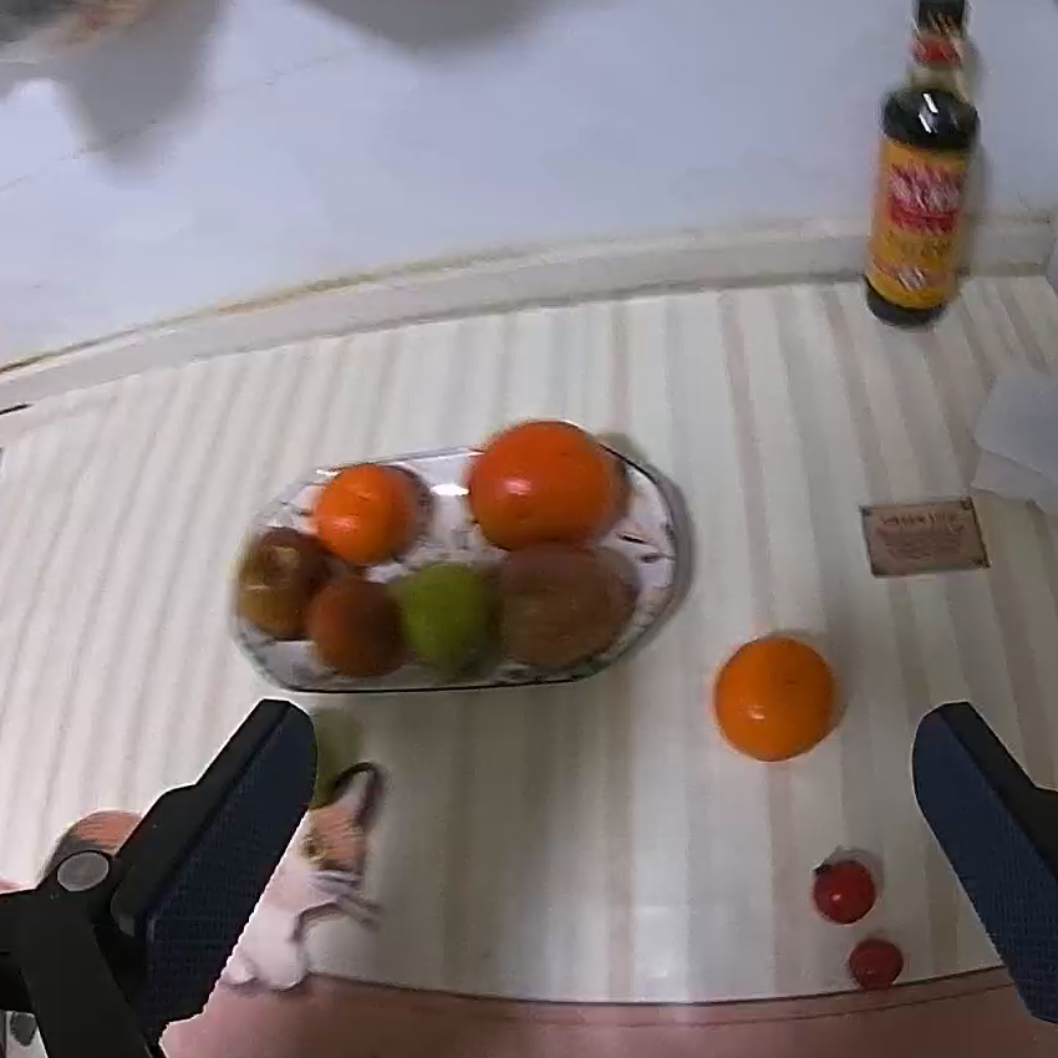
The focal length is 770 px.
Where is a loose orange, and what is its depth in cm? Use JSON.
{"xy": [774, 697], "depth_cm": 35.0}
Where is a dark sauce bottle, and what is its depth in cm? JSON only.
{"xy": [920, 197], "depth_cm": 42.9}
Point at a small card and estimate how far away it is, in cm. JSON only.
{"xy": [924, 535], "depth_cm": 43.5}
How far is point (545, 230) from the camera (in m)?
0.545
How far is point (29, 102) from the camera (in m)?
0.387
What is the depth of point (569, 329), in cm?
56.7
